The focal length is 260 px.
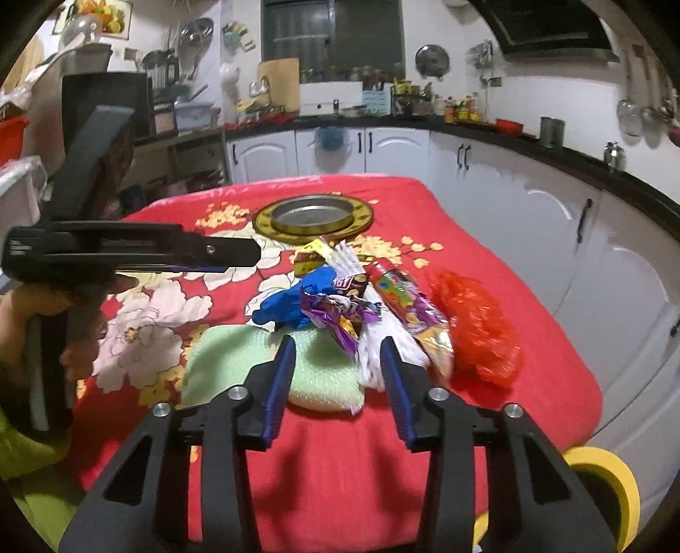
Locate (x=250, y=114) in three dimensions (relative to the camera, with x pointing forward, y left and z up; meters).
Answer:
(1.540, 0.638, 1.198)

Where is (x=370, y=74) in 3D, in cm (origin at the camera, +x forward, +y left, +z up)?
(156.9, -25.3, 160.9)

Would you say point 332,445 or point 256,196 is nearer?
point 332,445

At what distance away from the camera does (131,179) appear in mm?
927

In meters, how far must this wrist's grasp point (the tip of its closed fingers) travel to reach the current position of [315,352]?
0.048

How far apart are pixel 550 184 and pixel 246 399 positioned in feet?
2.911

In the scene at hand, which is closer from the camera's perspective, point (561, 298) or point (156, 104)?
point (561, 298)

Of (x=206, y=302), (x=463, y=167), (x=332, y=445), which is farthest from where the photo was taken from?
(x=463, y=167)

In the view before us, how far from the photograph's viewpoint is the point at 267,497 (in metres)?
0.112

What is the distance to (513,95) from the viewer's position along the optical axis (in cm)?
105.1

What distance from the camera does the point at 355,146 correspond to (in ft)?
4.582

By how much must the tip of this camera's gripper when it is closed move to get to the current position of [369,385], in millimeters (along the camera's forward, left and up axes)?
(33, -20, -34)

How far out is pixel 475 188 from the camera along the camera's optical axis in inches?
39.62

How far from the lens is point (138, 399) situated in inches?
5.97

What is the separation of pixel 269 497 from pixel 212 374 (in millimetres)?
89

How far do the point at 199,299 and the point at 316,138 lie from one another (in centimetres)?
138.2

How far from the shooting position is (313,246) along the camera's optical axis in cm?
29.4

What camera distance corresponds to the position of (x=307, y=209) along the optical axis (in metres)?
0.464

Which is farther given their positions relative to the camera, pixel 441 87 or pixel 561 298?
pixel 441 87

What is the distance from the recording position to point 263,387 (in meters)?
0.082

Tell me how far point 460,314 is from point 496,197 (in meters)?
0.949

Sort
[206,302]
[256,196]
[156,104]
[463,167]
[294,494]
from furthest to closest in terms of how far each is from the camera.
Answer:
[463,167] → [156,104] → [256,196] → [206,302] → [294,494]

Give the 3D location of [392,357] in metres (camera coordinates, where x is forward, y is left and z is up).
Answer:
(0.101, -0.022, -0.032)

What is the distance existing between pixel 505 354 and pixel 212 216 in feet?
1.598

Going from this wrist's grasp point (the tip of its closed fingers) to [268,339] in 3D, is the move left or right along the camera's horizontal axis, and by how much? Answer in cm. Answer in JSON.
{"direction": "left", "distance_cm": 5.0}

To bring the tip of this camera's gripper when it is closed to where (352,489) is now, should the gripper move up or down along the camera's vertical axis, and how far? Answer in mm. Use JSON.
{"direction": "down", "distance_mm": 89}

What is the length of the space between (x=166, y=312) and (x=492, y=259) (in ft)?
1.330
